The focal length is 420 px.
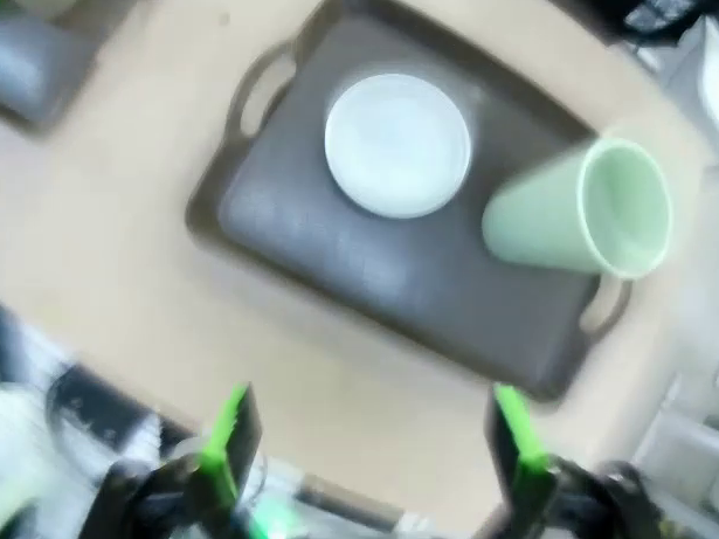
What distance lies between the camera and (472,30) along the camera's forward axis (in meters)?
0.380

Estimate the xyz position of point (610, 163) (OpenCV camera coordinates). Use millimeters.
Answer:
(169, -73, 246)

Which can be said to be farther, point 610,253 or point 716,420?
point 716,420

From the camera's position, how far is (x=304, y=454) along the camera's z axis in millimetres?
365

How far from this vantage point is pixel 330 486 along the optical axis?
1.216 ft

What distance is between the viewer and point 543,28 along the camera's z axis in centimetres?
39.2

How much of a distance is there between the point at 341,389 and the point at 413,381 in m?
0.065

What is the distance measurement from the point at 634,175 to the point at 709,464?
7.920 feet

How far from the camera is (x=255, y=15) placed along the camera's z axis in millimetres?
350

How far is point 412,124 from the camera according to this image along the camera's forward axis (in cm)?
32.7

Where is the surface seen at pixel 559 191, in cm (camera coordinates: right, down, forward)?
(12.2, -4.8, 23.7)

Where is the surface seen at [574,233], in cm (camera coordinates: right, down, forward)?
(12.6, -2.2, 22.8)

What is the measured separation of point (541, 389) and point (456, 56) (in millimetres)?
336

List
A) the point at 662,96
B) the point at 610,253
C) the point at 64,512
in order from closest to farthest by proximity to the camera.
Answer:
1. the point at 610,253
2. the point at 662,96
3. the point at 64,512

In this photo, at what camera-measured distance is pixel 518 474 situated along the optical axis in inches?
3.75

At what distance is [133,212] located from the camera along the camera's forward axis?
13.29 inches

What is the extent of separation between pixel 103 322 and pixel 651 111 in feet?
2.120

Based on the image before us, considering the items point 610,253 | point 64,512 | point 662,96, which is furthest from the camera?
point 64,512

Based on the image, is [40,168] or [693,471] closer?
[40,168]

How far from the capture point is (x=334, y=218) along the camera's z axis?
35.8 centimetres

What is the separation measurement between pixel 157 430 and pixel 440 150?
0.467m

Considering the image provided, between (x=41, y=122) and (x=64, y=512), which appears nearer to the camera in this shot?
(x=41, y=122)

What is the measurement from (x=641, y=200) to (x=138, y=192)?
0.403m
